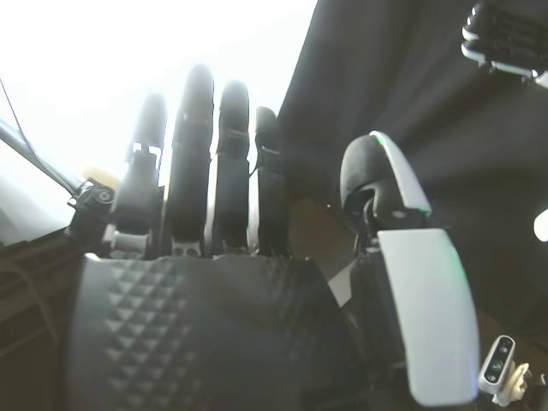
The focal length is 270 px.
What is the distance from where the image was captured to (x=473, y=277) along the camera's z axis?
0.682 metres

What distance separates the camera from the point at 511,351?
0.977ft

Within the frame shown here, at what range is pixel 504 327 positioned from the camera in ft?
2.260

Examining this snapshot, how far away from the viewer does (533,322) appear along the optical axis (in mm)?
646
